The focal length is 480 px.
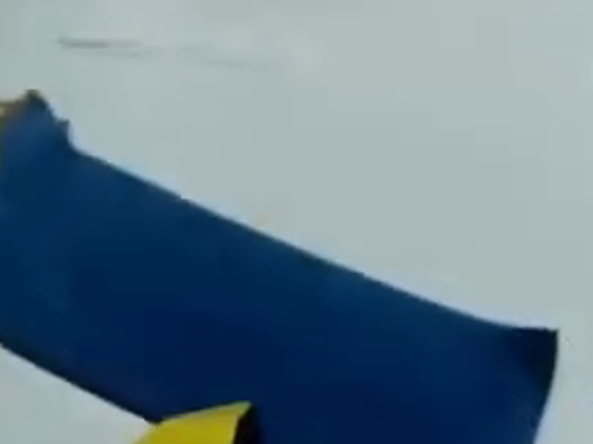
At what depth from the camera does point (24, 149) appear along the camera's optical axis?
0.320m

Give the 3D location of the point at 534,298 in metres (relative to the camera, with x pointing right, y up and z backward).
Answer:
(0.109, -0.037, -0.205)

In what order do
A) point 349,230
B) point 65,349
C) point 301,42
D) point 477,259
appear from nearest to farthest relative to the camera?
point 65,349 → point 477,259 → point 349,230 → point 301,42

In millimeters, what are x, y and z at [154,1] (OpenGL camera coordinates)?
(-210, 291, -601)

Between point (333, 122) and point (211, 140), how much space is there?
84 mm

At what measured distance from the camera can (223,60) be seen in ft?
1.389

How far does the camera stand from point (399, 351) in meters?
0.190

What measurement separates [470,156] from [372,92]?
0.347ft

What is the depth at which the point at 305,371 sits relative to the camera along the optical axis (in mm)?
187

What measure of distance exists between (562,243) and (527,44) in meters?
0.318

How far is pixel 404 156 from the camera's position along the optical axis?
29.7 centimetres

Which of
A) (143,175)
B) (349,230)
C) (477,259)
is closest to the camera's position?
(477,259)

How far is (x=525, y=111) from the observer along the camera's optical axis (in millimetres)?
339

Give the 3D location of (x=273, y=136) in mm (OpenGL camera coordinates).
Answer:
(-16, 56, -321)

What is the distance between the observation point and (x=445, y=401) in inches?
6.69

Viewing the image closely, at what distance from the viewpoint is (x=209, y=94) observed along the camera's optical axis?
1.226ft

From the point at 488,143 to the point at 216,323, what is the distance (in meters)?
0.215

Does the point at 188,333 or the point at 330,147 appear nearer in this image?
the point at 188,333

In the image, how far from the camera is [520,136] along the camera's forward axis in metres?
0.311

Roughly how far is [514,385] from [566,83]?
0.326 meters

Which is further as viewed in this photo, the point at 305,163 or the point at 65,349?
the point at 305,163

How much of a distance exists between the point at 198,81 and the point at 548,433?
1.176 feet

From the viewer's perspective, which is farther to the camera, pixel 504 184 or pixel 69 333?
pixel 504 184
